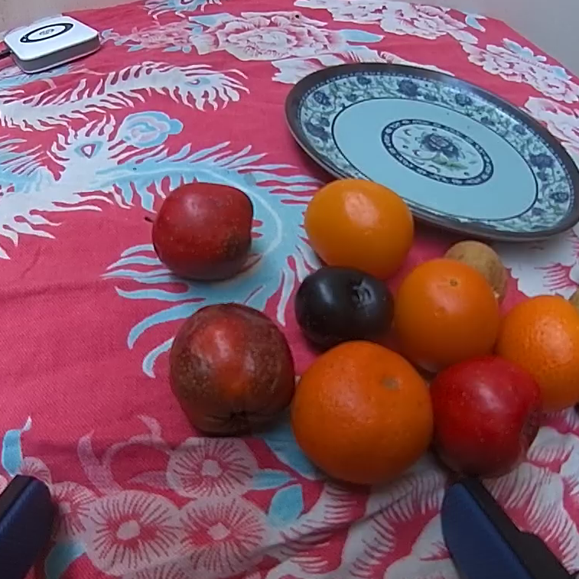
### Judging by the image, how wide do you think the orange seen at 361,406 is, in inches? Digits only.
1.3

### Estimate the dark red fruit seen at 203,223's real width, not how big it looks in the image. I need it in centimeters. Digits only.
2.9

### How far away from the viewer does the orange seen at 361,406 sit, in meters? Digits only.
0.096

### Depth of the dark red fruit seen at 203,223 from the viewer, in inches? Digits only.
5.1

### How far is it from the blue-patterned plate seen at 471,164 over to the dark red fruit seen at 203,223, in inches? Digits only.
5.5

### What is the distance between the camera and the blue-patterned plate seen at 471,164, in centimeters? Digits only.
18.8

